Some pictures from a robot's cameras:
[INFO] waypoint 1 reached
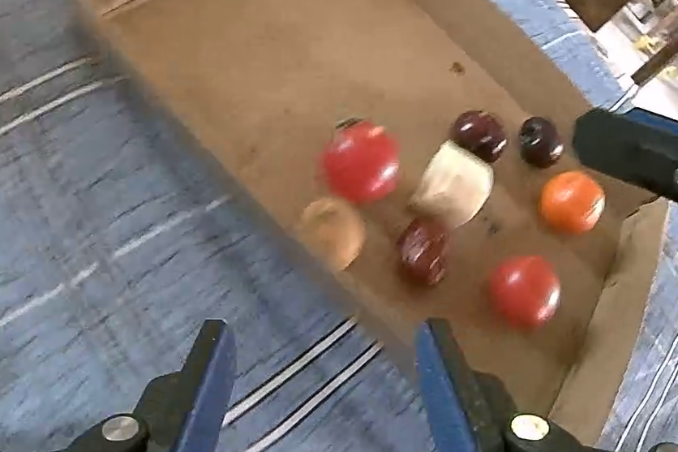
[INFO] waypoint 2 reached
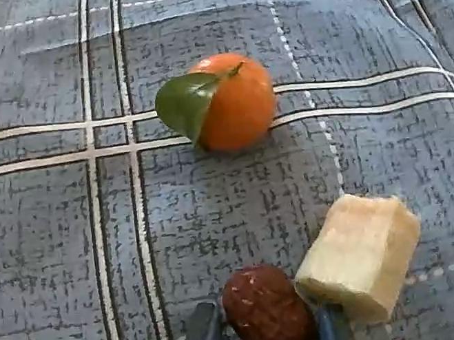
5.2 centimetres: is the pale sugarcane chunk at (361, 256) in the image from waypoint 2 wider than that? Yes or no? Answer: No.
